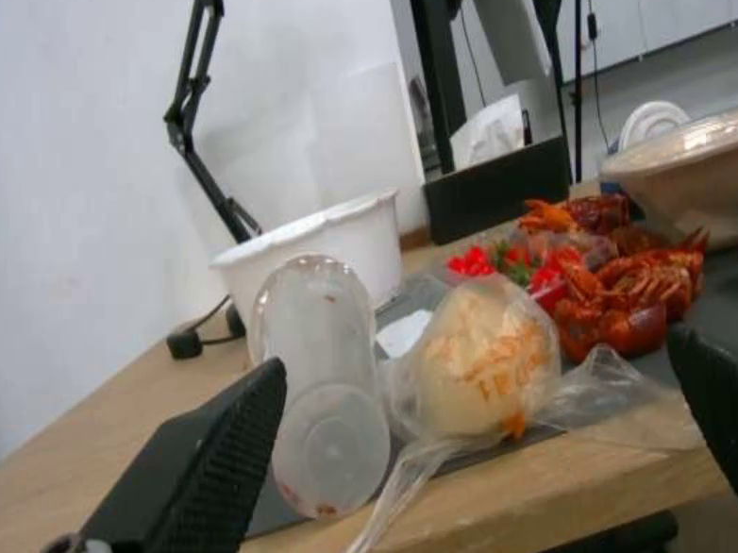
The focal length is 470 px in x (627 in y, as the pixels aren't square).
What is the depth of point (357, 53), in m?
0.758
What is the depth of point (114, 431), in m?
0.451
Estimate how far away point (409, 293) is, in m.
0.495
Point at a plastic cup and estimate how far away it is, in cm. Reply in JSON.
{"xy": [312, 317], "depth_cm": 26.2}
